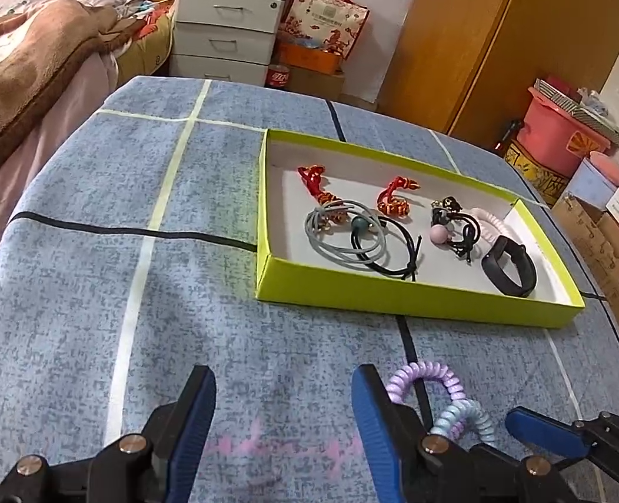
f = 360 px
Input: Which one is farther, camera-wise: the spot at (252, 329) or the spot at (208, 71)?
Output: The spot at (208, 71).
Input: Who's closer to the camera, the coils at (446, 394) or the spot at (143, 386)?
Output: The spot at (143, 386).
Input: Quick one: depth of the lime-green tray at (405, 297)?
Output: 20.2cm.
